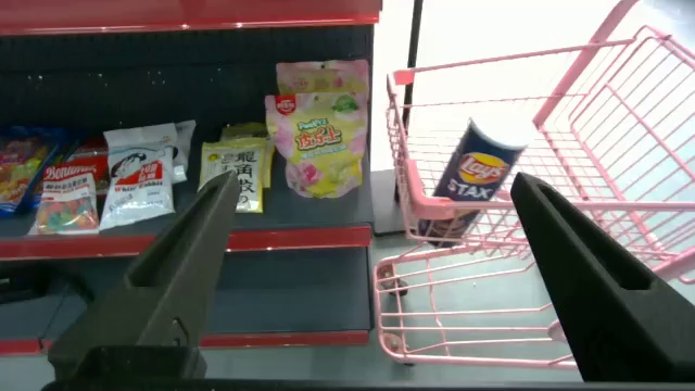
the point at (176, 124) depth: 80.0 cm
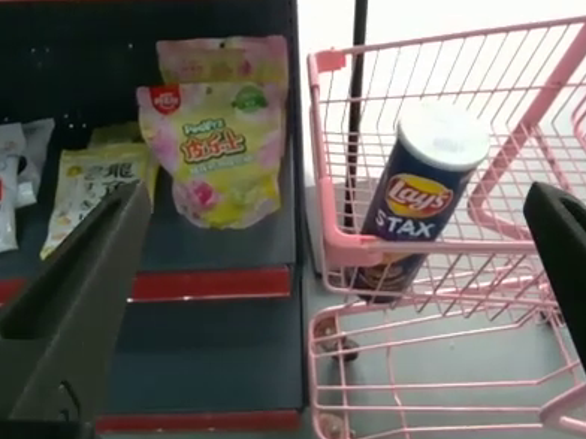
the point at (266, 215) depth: 69.6 cm
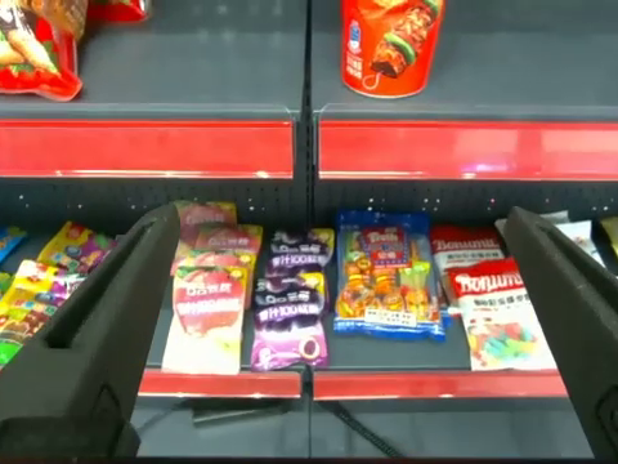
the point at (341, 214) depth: 72.9 cm
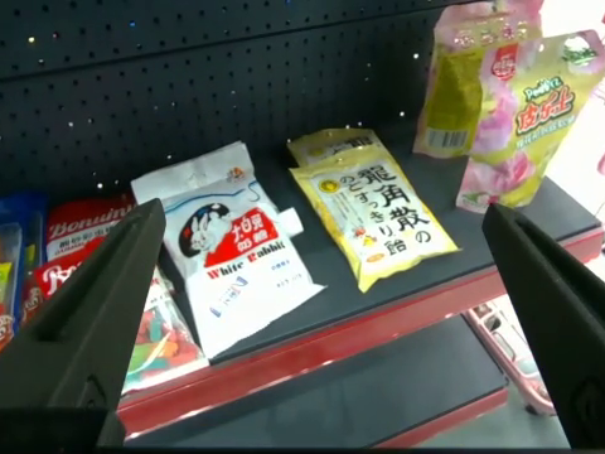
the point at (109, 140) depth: 49.1 cm
